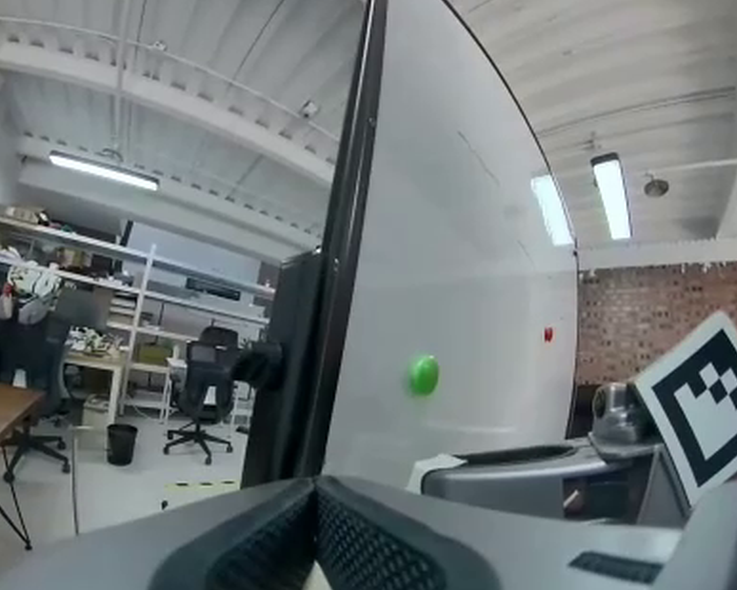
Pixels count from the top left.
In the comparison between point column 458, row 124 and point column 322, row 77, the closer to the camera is point column 458, row 124.
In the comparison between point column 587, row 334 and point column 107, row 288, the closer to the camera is point column 107, row 288.
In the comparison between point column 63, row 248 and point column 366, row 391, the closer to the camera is point column 366, row 391.
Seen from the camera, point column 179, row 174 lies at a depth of 11.3 ft.
